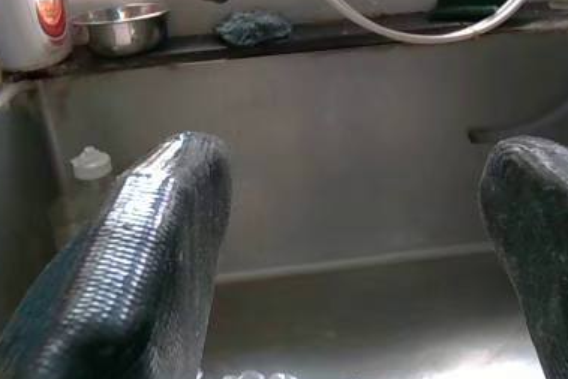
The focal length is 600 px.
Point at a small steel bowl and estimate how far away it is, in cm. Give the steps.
Location: (126, 30)
Edges: (88, 37), (165, 24)
Span in the image = √((165 - 88)² + (37 - 24)²) = 78 px
Real span ≈ 6.6 cm
Depth = focal length × real span / span in the image = 600 × 6.6 / 78 = 50.8 cm
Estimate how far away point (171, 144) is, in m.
0.091
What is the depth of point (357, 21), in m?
0.503
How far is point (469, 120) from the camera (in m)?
0.558
